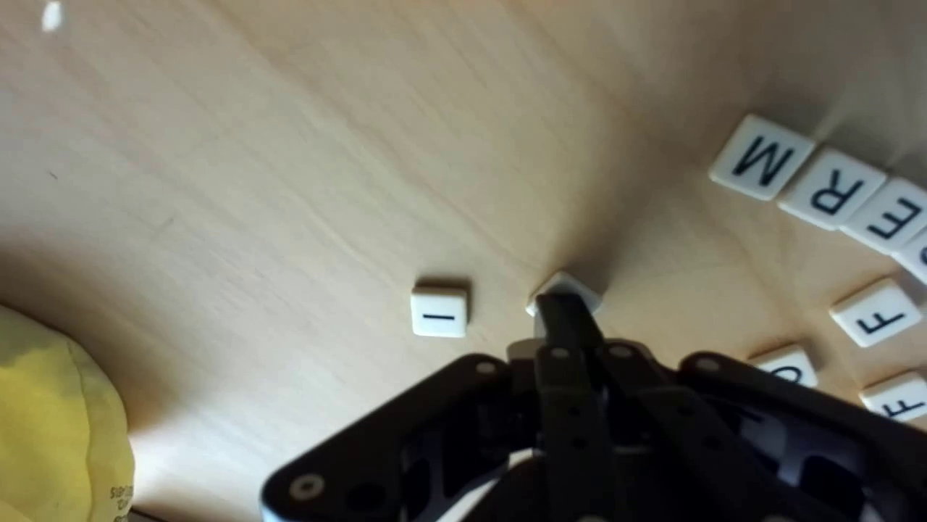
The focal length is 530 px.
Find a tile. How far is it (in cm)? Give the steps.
Location: (764, 153)
Edge pixels: (740, 191), (781, 127)
Apparent size = √((781 − 740)² + (191 − 127)²) = 76 px
Actual size ≈ 1.9 cm
Distance from the camera = focal length × actual size / apparent size = 530 × 1.9 / 76 = 13.2 cm
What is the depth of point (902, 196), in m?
0.14
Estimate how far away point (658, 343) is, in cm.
17.9
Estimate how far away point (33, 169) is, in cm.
16.6
